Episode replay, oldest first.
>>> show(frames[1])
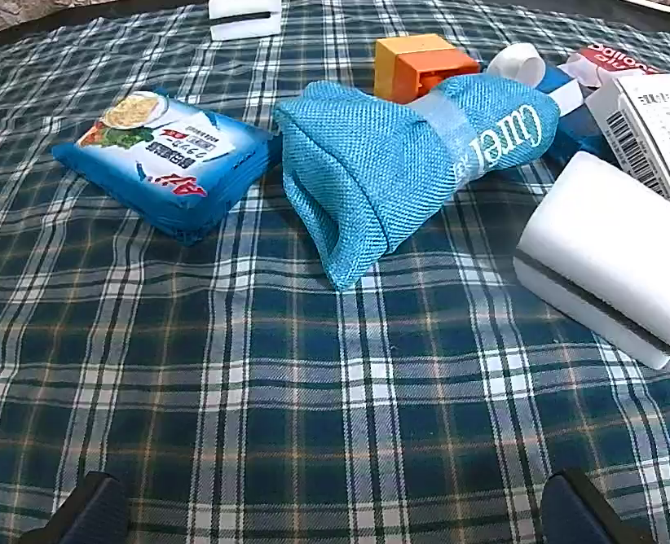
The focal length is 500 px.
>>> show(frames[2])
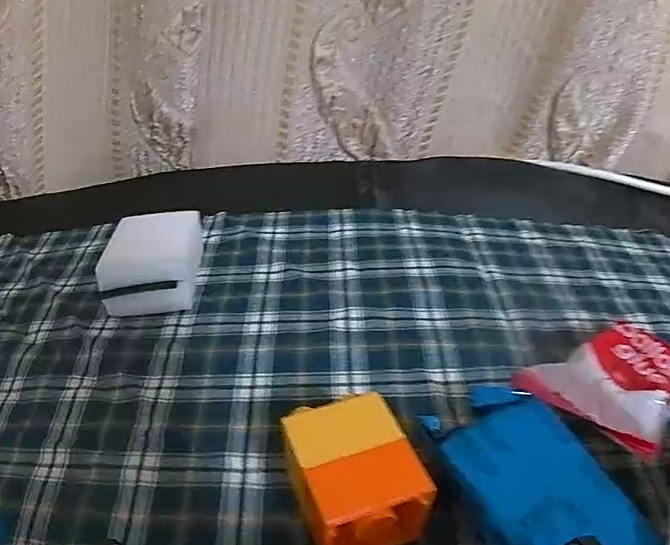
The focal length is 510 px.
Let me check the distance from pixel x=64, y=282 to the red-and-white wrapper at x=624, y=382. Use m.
0.279 meters
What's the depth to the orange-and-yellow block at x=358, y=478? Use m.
0.129 meters
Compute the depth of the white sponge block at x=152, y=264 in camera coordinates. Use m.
0.227 meters
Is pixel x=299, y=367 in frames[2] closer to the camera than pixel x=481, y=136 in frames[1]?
no
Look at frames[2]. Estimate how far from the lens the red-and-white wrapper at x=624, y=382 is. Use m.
0.170 meters
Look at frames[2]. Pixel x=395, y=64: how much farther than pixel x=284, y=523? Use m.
0.177 meters
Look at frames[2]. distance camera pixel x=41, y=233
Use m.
0.308 meters
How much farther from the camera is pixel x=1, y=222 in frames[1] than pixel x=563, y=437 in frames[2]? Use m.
0.032 meters
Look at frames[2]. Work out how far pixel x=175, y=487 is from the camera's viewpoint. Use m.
0.158 meters
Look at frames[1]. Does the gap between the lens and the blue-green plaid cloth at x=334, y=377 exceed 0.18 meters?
no
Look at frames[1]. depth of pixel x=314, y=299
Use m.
0.149 meters
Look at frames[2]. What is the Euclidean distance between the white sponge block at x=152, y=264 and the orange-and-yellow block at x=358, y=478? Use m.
0.147 meters
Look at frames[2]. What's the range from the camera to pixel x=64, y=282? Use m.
0.259 meters
